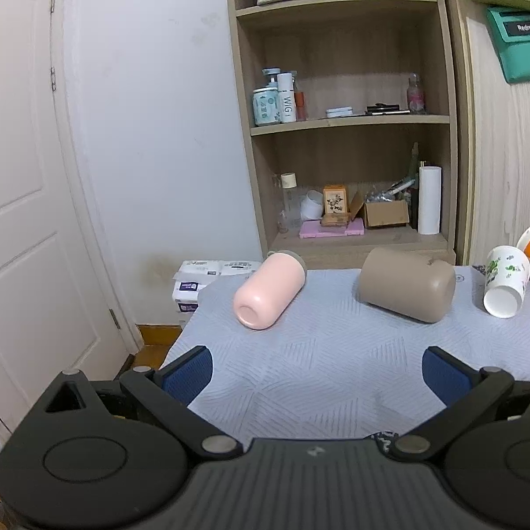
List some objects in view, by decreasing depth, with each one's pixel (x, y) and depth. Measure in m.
- white paper cup: [311, 206]; 0.948 m
- white paper roll: [288, 180]; 0.871 m
- small cardboard box: [382, 214]; 0.862 m
- clear plastic bottle: [415, 95]; 0.815 m
- white paper roll: [430, 177]; 0.754 m
- clear plastic bottle: [300, 111]; 0.738 m
- white spray can: [288, 109]; 0.702 m
- pink cup: [260, 301]; 0.377 m
- brown cup: [421, 288]; 0.355 m

